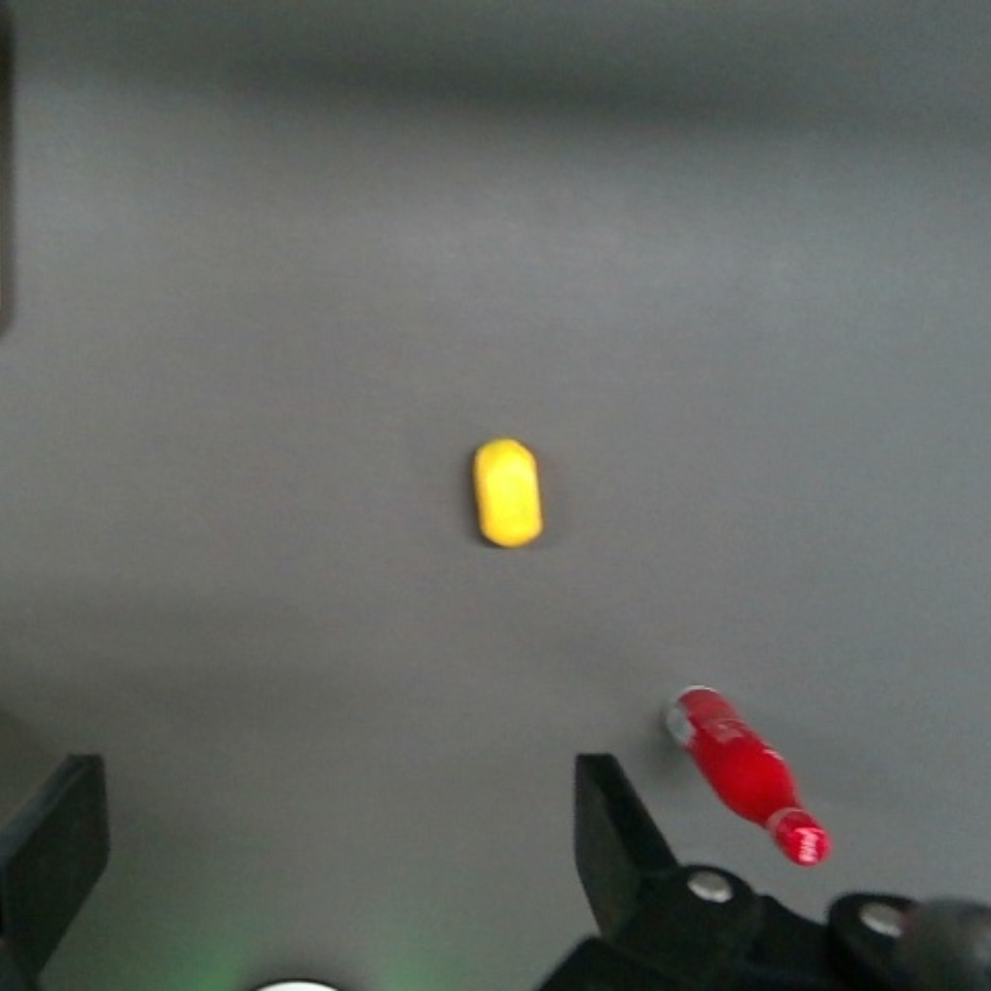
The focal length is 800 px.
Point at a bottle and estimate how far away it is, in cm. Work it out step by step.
Pixel: (750, 775)
Edge pixels: (726, 801), (775, 754)
Apparent size = sqrt((775 - 726)**2 + (801 - 754)**2) = 68 px
Real size ~ 4.7 cm
Distance = focal length * real size / apparent size = 800 * 4.7 / 68 = 55.3 cm
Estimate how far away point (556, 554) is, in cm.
64.0
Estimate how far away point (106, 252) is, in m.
0.603
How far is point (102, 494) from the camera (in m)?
0.632
